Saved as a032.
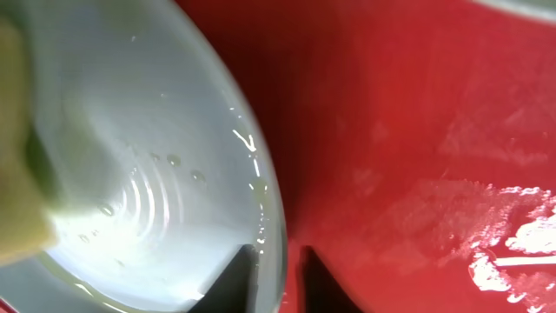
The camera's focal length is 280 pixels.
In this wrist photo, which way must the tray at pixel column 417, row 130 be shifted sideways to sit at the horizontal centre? left
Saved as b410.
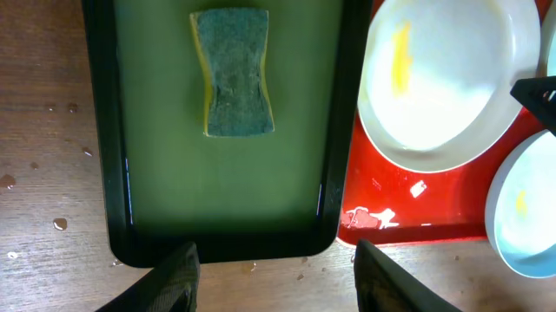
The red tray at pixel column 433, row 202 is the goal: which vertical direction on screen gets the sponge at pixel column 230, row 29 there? down
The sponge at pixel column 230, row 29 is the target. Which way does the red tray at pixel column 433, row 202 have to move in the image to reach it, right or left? left
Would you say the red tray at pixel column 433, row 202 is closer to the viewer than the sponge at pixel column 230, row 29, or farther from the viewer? farther
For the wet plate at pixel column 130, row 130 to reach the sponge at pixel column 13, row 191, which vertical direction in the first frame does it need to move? down
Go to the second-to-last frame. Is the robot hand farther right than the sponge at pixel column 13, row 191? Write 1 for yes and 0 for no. 1
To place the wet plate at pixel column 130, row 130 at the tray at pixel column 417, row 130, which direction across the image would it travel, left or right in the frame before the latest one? right
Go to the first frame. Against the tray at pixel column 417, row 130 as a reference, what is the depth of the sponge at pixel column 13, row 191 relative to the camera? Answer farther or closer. farther
